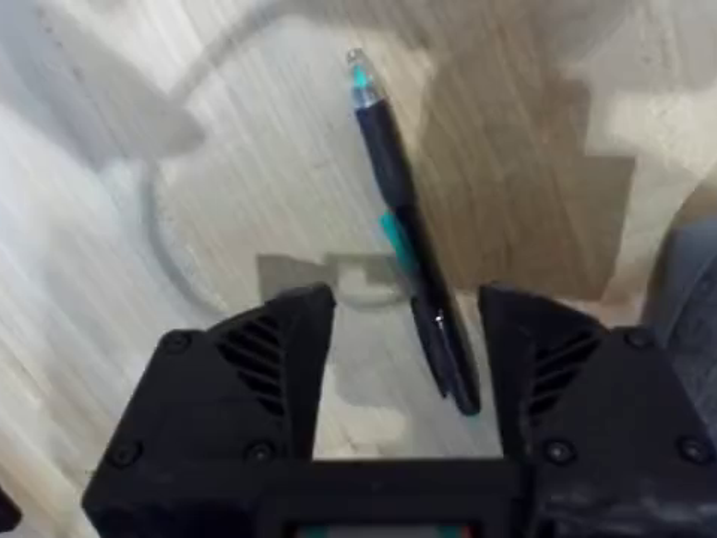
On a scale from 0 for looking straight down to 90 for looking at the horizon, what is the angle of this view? About 29°
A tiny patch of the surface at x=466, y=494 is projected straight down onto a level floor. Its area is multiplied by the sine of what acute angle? About 1°
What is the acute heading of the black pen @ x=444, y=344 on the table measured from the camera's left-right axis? About 70°
